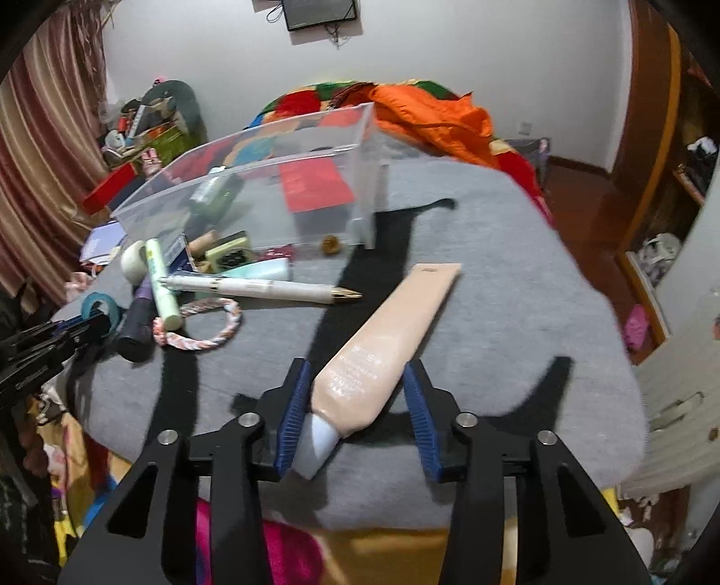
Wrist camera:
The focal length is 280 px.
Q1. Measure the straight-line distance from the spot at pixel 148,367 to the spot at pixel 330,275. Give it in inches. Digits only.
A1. 5.7

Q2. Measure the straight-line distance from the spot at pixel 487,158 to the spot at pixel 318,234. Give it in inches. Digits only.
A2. 17.2

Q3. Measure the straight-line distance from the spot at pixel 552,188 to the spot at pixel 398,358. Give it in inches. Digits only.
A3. 75.1

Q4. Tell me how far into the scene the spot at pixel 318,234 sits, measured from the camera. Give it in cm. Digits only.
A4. 20.1

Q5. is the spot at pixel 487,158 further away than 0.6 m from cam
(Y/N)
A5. N

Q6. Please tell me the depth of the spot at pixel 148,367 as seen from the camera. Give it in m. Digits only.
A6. 0.150

